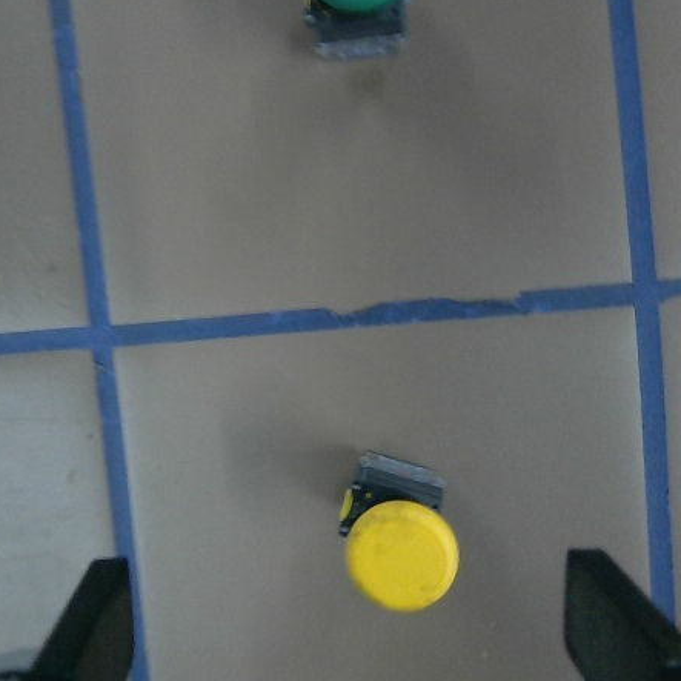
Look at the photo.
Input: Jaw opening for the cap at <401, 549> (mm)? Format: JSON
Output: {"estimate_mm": 38}
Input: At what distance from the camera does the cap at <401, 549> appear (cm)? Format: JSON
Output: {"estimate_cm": 24.8}
